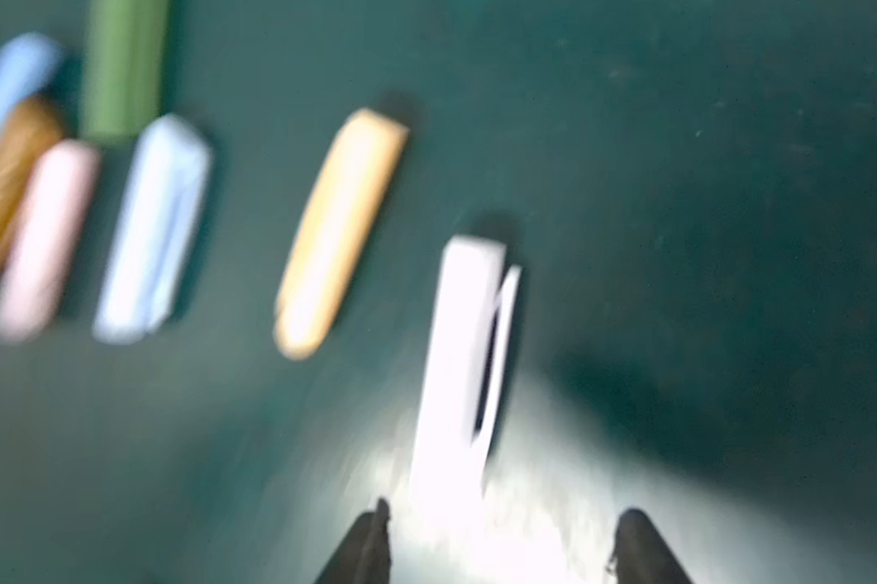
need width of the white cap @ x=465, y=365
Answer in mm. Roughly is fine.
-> 19 millimetres
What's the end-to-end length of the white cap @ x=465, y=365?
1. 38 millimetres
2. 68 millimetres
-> 2
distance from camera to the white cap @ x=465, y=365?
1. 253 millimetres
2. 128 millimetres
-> 2
